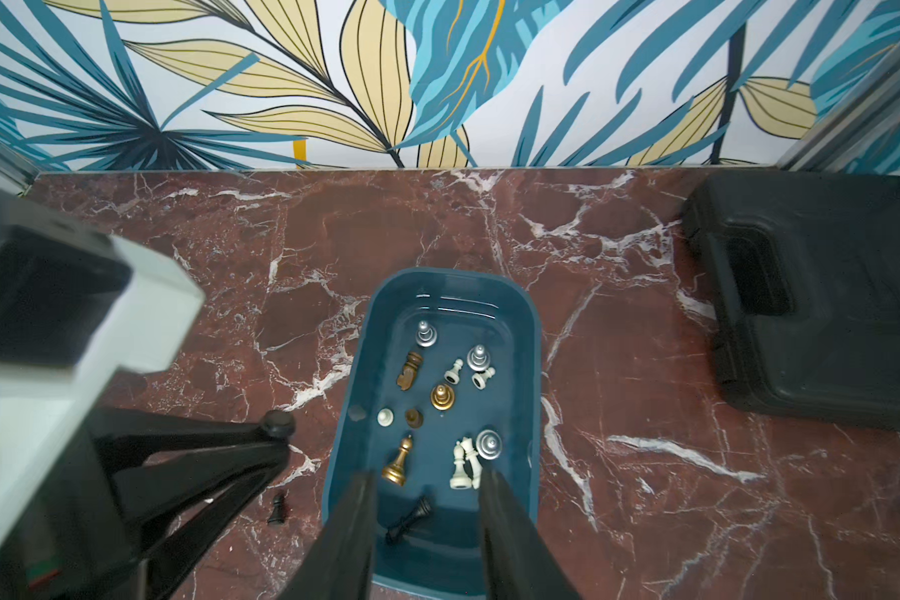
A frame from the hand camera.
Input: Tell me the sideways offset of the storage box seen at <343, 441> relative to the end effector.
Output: 71 mm to the left
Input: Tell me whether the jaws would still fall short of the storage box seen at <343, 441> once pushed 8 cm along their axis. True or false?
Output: true
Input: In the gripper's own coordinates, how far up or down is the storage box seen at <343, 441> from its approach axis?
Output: 147 mm down
